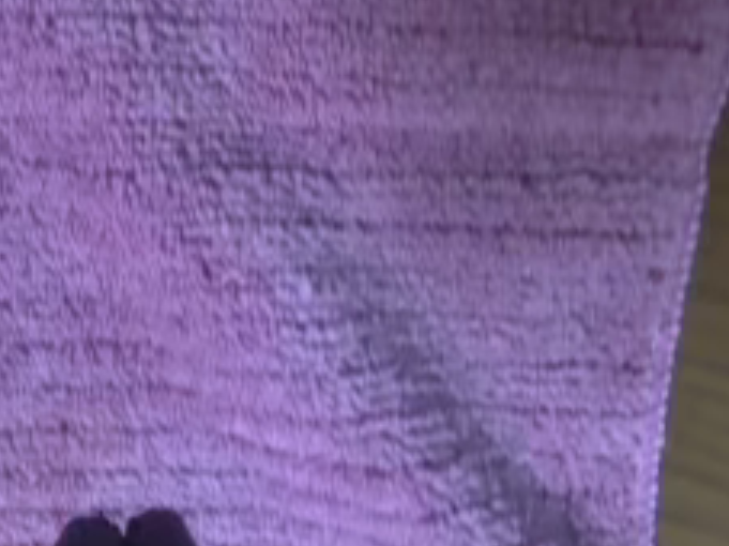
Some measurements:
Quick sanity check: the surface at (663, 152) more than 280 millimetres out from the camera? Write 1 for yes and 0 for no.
0

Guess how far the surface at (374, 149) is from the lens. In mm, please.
About 163 millimetres.

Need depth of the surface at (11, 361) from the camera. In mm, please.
Approximately 163 millimetres.

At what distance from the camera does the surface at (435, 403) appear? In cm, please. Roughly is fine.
Roughly 18 centimetres.

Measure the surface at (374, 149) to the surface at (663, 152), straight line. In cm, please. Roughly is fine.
Close to 4 centimetres.

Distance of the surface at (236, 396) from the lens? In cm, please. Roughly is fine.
It's roughly 17 centimetres from the lens.

